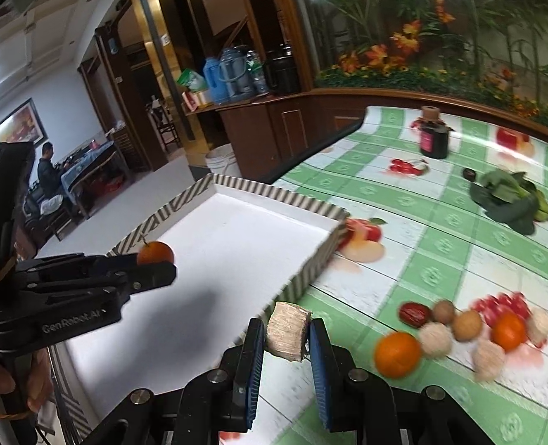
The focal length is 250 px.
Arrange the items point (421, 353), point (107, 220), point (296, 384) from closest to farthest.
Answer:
1. point (421, 353)
2. point (296, 384)
3. point (107, 220)

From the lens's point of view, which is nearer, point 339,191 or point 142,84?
point 339,191

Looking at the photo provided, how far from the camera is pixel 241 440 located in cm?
13.1

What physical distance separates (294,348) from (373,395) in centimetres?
5.2

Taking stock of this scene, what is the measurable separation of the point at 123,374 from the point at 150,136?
12.595ft

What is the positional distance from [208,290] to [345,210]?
0.163 metres

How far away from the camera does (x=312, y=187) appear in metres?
0.381

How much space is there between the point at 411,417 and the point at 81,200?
4.015 meters

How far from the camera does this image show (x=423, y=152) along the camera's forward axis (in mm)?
404

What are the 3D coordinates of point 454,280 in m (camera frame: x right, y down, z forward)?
(0.173, 0.048, 0.194)

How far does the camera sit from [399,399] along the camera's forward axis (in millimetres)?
60

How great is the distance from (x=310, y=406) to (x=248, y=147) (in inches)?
64.75

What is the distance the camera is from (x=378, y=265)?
0.770ft

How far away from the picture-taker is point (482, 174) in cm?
32.7

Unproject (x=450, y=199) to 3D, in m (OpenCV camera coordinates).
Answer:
(0.241, -0.042, 0.290)

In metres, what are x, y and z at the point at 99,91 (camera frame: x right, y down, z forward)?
(-3.093, -2.506, 3.348)

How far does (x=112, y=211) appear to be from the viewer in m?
2.730

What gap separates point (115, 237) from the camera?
7.040 feet

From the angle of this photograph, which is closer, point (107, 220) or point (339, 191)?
point (339, 191)

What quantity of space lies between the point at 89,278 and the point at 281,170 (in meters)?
0.356

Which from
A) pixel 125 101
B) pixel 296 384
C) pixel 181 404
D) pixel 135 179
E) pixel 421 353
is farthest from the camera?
pixel 135 179

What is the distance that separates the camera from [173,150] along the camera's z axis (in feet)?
12.912

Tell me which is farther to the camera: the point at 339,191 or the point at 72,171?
the point at 72,171
